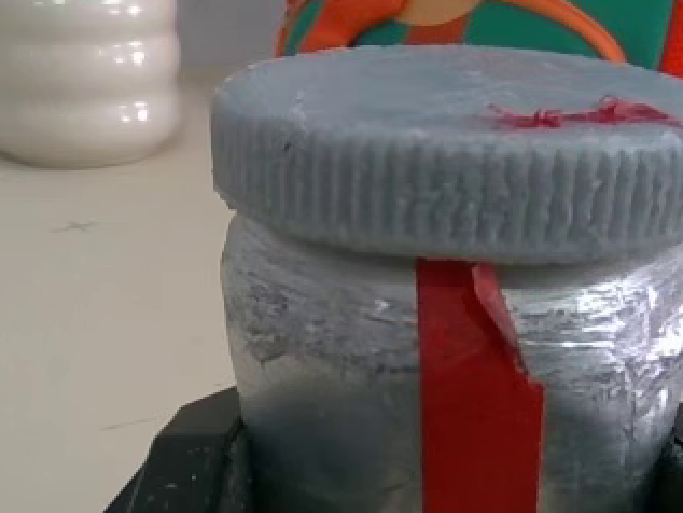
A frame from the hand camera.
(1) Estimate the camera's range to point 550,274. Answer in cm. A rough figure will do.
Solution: 6 cm
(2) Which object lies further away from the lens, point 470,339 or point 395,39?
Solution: Point 395,39
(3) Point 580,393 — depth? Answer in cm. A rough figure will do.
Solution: 7 cm
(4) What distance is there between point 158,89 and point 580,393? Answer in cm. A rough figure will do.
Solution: 36 cm
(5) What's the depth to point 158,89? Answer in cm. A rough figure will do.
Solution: 40 cm
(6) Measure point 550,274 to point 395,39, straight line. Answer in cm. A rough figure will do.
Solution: 40 cm
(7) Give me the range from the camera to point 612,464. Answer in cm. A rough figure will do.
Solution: 7 cm
